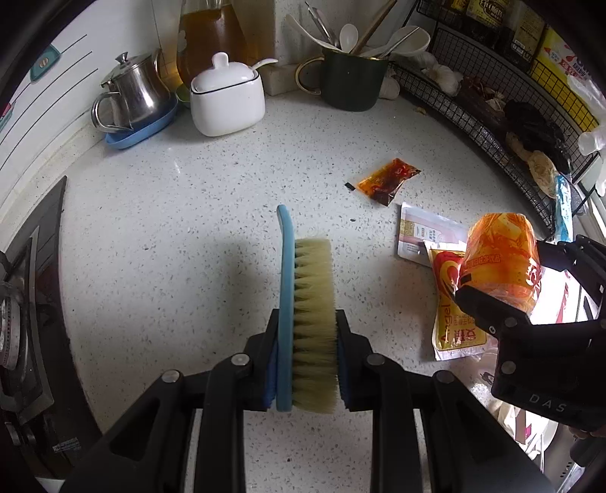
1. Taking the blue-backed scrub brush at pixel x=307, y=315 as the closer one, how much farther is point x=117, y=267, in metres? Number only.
0.063
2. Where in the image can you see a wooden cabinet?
not found
